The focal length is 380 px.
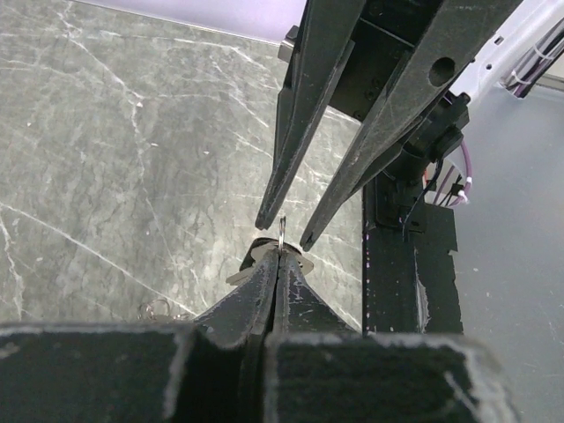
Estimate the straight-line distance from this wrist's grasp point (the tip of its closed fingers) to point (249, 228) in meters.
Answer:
0.309

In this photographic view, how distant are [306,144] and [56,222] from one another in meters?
0.381

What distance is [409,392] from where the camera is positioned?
0.100 feet

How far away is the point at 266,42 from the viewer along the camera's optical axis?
2.134 feet

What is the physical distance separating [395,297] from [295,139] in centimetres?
34.6

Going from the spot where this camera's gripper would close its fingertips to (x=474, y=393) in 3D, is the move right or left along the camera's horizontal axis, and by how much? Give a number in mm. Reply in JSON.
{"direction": "right", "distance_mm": 16}

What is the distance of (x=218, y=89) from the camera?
570mm

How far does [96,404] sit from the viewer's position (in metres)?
0.031

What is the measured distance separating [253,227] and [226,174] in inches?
3.33

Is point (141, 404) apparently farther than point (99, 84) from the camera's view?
No

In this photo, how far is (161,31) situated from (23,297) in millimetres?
450

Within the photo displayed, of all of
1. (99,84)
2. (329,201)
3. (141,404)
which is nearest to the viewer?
(141,404)

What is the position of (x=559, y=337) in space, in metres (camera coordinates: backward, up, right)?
(-0.439, -0.151, 0.334)

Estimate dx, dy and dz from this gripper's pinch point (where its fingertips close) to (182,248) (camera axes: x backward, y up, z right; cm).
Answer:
(-28.0, -2.3, -11.0)

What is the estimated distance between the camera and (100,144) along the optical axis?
19.08 inches

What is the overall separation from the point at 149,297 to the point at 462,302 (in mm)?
355

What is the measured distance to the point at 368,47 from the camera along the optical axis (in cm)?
15.2

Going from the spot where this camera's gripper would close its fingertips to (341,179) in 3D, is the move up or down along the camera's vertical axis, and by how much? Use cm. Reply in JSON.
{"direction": "up", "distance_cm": 3.0}

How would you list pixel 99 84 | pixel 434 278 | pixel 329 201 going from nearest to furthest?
pixel 329 201 → pixel 434 278 → pixel 99 84

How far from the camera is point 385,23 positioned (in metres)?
0.141

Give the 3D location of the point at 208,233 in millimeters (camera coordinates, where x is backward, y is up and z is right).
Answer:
(-443, -25, -84)

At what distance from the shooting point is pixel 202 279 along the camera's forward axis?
41.3 cm

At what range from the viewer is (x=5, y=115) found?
0.487 meters

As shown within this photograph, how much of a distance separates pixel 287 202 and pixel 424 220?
18.2 cm

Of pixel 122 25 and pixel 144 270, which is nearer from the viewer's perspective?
pixel 144 270

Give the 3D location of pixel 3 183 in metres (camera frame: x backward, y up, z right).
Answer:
(-0.437, 0.031, -0.313)

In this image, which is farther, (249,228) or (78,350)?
(249,228)
